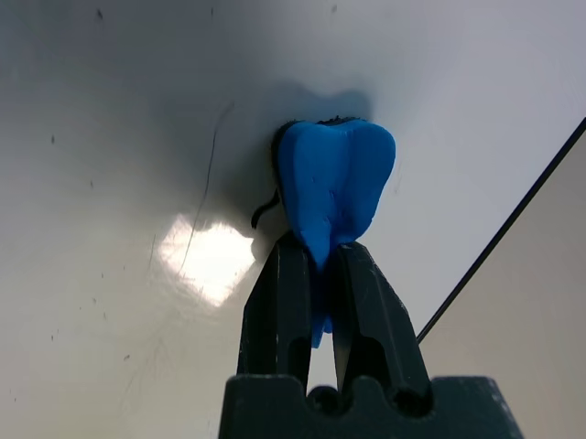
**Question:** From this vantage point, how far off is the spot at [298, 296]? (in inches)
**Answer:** 3.7 inches

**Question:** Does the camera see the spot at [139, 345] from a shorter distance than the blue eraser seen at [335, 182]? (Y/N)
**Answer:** N

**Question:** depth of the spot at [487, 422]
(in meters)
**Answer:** 0.059 meters

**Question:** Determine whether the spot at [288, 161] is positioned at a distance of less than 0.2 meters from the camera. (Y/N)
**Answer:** Y

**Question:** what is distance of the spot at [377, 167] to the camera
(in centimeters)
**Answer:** 10.5 centimeters

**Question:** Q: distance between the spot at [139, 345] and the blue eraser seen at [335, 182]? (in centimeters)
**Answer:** 10.5 centimeters

